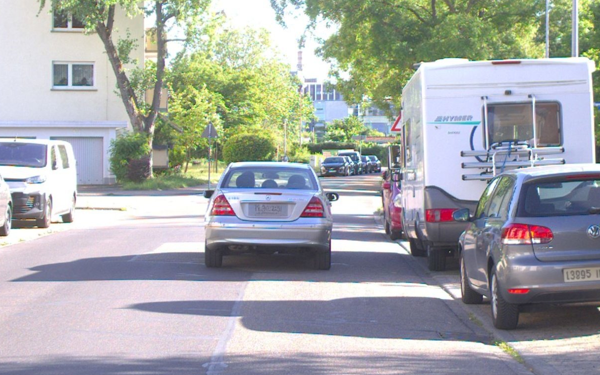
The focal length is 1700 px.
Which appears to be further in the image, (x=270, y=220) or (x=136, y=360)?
(x=270, y=220)

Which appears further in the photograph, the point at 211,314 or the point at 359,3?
the point at 359,3

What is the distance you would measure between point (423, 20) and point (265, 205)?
53.2m

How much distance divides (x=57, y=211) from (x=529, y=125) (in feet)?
39.7

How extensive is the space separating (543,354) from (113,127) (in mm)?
62275

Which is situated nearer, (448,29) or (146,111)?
(448,29)

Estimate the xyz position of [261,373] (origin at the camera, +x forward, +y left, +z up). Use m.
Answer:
(12.15, 0.28, -1.32)

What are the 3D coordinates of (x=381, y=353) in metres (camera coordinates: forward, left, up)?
(13.65, -0.65, -1.32)

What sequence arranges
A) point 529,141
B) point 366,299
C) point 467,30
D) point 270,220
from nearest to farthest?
point 366,299
point 270,220
point 529,141
point 467,30

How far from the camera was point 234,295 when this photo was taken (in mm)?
18505

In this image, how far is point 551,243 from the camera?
597 inches

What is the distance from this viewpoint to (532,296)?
50.2ft

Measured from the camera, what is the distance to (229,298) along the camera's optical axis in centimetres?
1819

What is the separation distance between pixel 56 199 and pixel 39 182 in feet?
1.70

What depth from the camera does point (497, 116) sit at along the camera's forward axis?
2171 centimetres

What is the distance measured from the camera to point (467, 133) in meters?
21.7

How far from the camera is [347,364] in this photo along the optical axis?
12875 millimetres

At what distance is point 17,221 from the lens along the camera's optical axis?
31.2 metres

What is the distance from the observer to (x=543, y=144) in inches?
857

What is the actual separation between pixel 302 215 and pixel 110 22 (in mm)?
54508

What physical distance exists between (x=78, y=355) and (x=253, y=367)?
4.77ft

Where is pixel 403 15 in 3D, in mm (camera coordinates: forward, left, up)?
(70365, -4300, 7105)

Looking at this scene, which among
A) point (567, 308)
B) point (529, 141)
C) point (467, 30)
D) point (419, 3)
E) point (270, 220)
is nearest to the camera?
point (567, 308)
